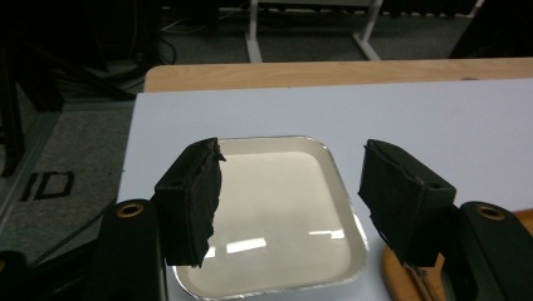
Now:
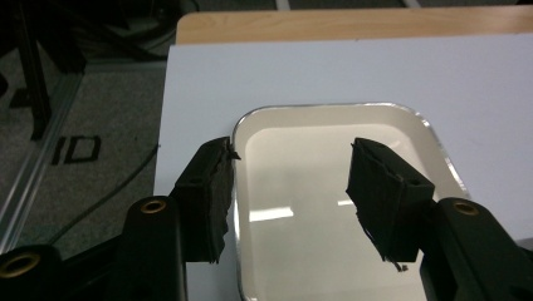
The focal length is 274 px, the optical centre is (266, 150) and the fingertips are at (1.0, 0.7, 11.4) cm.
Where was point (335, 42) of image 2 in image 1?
[272, 89]
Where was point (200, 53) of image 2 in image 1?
[162, 99]
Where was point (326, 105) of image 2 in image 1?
[256, 138]
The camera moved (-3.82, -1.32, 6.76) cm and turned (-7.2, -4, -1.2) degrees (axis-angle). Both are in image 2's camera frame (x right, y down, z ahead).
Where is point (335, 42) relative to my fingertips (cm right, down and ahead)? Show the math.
In image 1: (272, 89)
Lens distortion: small
Without the rotation = (272, 89) rotated by (7.2, 4, 1.2) degrees = (294, 52)
Disparity in x = 294 - 335 = -41 px
Pixels from centre = 294 - 266 = 28 px
Depth = (focal length * move right - pixels from centre * move ahead) / disparity = (274 * (-3.82) - 28 * 6.76) / (-41) = (-1046.68 - 189.28) / (-41) = -1235.96 / (-41) = 30.1 cm
Right of the camera ~ 7.6 cm
Down from the camera ~ -12.1 cm
From the fingertips = (right, down, depth) - fingertips = (7.6, -12.1, 30.1) - (1.0, 0.7, 11.4) = (6.6, -12.8, 18.7) cm
Would closing now pinch that exact spot? no
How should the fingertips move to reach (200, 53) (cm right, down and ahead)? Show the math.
In image 1: (162, 99)
Lens distortion: small
Without the rotation = (162, 99) rotated by (7.2, 4, 1.2) degrees = (182, 62)
Disparity in x = 182 - 200 = -18 px
Pixels from centre = 182 - 266 = -84 px
Depth = (focal length * move right - pixels from centre * move ahead) / disparity = (274 * (-3.82) - (-84) * 6.76) / (-18) = (-1046.68 - (-567.84)) / (-18) = -478.84 / (-18) = 26.6 cm
Right of the camera = (x - centre x) * depth / focal length = (200 - 266) * 26.6 / 274 = -6.4 cm
Down from the camera = (y - centre y) * depth / focal length = (53 - 150) * 26.6 / 274 = -9.4 cm
From the fingertips = (right, down, depth) - fingertips = (-6.4, -9.4, 26.6) - (1.0, 0.7, 11.4) = (-7.4, -10.1, 15.2) cm
Would closing now pinch that exact spot? no
